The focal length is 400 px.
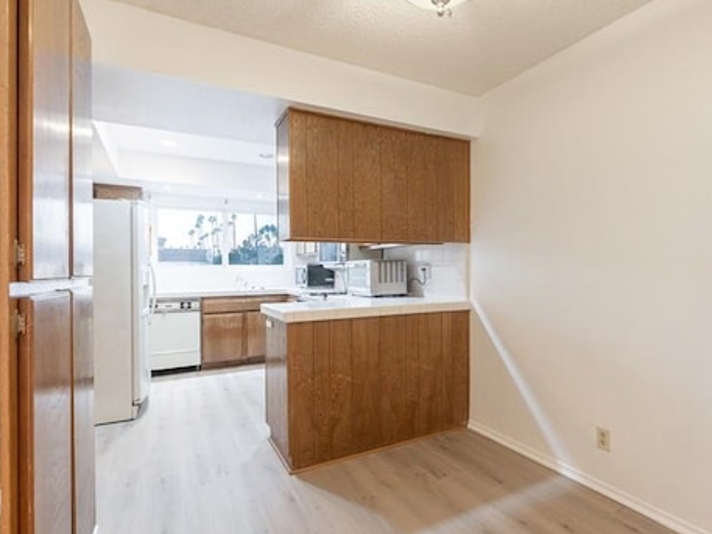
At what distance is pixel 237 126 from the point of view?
2917 mm

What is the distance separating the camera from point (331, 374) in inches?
102

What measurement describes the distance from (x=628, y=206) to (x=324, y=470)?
90.9 inches

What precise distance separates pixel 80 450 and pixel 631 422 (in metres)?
2.49

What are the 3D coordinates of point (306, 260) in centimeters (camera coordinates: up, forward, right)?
(9, 612, -74)

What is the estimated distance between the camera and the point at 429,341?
2943 millimetres

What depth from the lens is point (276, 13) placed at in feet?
6.95

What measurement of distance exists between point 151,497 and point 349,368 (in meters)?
1.28

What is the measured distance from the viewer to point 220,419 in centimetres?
331

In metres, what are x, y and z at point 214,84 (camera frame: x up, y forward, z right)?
(1.01, 2.27, -0.77)

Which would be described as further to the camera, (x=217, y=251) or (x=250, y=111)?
(x=217, y=251)

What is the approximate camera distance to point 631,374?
1.97 m

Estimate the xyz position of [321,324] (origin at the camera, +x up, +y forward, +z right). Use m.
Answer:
(-0.37, 2.57, -0.21)

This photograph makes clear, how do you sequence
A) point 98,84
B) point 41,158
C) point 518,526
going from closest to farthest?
point 41,158 < point 518,526 < point 98,84

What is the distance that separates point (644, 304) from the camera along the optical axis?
192 centimetres

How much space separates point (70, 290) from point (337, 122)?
6.29 ft

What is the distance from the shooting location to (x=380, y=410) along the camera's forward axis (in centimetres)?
274

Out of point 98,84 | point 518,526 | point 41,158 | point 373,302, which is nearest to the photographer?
point 41,158

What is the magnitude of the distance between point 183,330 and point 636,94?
187 inches

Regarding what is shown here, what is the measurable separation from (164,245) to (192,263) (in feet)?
1.35

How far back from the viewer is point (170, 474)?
2434 millimetres

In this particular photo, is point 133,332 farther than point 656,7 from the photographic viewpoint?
Yes

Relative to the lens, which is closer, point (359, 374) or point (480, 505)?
point (480, 505)
